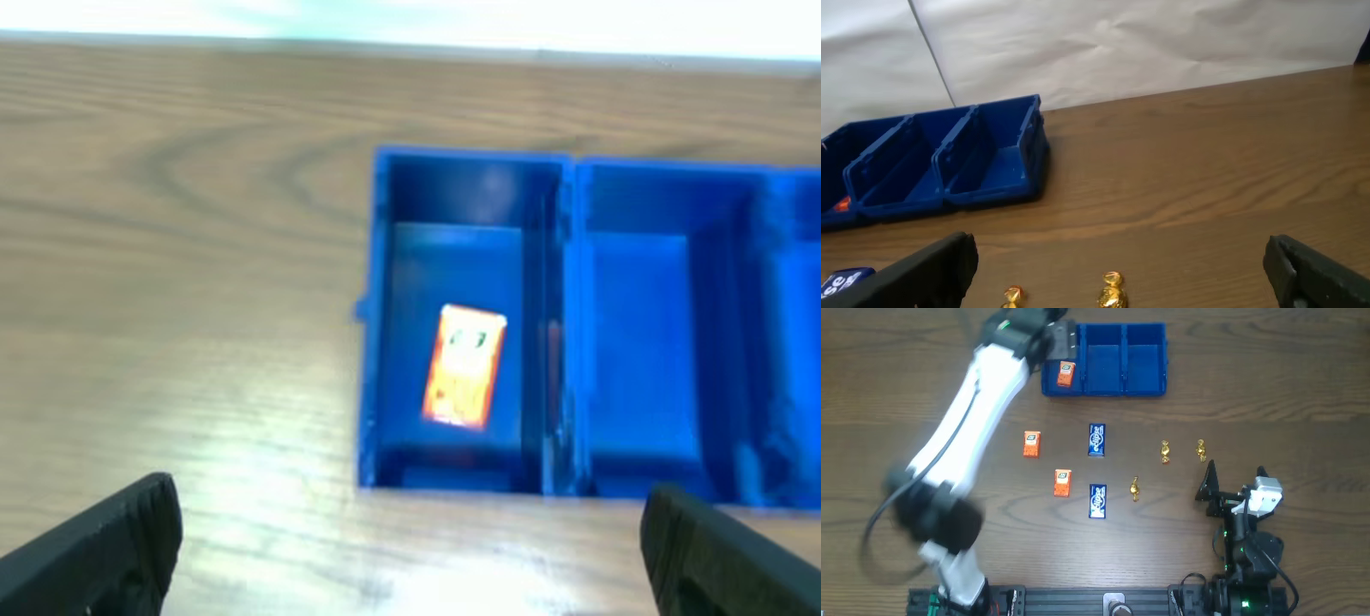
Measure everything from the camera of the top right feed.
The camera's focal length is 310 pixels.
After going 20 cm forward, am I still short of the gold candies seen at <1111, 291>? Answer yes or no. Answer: no
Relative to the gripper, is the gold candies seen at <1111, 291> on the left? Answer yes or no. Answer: yes
